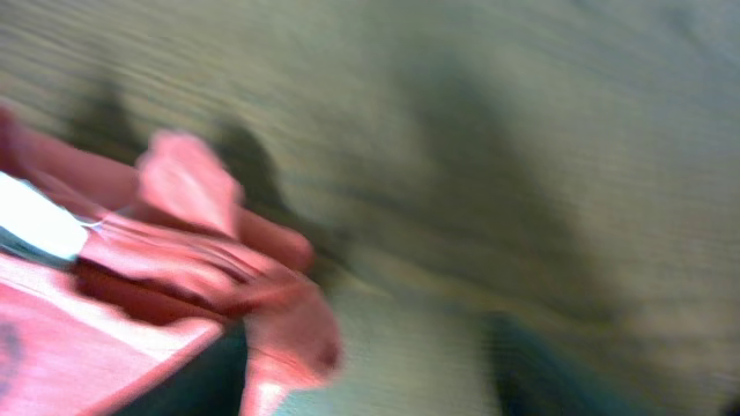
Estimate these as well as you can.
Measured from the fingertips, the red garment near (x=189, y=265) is 10.5 cm away.
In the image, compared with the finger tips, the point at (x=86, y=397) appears lower.
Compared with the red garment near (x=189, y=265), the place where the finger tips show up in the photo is lower.
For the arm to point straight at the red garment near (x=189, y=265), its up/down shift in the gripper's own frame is 2.1 cm down.
